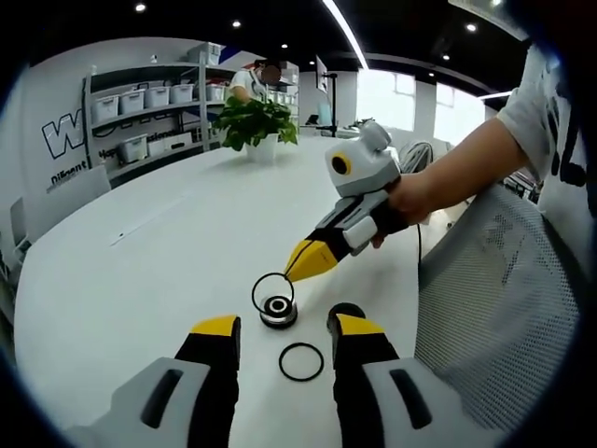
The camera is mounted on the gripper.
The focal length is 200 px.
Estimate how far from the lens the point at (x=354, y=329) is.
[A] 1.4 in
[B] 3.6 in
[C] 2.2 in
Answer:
[B]
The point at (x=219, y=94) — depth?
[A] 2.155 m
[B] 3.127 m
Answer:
[A]
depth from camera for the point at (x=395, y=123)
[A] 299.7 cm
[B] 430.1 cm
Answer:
[B]
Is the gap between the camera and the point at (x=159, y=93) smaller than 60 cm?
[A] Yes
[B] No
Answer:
[B]
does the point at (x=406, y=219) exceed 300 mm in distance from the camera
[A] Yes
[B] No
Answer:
[B]
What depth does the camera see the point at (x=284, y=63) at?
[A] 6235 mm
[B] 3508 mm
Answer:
[B]
